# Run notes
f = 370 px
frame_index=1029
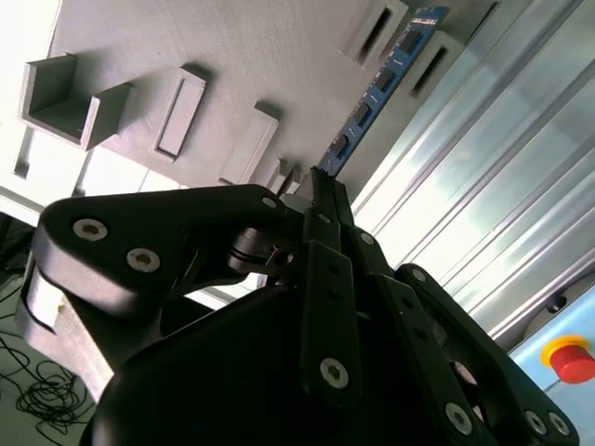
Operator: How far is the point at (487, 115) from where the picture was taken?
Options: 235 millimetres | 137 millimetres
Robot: 235 millimetres
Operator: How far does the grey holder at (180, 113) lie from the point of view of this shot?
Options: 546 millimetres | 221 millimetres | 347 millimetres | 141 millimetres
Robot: 221 millimetres
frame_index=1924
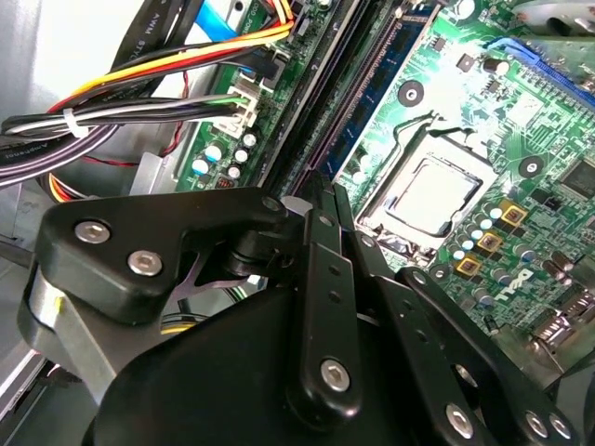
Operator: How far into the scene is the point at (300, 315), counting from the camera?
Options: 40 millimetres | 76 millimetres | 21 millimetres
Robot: 76 millimetres
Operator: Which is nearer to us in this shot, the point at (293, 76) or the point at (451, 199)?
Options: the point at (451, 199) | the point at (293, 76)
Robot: the point at (293, 76)
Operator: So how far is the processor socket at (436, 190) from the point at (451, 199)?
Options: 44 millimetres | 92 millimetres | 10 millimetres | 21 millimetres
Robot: 10 millimetres
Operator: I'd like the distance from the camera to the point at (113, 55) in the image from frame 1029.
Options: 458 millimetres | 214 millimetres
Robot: 214 millimetres
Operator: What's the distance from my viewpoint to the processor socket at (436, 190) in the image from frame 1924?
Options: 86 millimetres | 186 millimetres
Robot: 186 millimetres
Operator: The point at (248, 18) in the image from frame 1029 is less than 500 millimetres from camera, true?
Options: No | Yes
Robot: Yes
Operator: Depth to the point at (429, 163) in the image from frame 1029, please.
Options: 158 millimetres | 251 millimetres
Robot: 251 millimetres
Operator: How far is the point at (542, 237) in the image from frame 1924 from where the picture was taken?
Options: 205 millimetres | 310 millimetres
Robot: 205 millimetres
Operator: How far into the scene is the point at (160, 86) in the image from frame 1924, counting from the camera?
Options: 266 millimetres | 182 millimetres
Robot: 182 millimetres
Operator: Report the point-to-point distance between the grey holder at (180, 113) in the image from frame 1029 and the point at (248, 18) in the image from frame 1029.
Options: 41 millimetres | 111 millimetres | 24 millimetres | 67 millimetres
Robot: 67 millimetres
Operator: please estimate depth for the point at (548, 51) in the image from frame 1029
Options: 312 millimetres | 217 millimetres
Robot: 217 millimetres
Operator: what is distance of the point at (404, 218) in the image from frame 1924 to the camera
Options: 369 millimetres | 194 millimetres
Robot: 194 millimetres
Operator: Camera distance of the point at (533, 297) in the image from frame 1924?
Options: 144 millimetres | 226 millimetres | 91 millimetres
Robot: 226 millimetres
